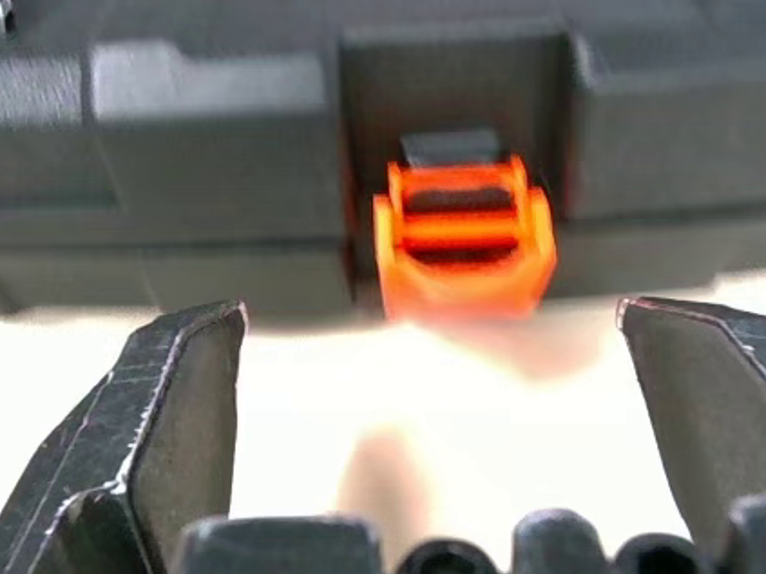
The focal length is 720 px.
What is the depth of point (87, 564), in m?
0.06
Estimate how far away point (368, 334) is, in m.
0.15
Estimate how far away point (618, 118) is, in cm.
11.8
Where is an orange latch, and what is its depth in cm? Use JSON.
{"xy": [453, 259], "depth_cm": 12.6}
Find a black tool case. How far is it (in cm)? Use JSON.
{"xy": [723, 60], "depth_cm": 11.6}
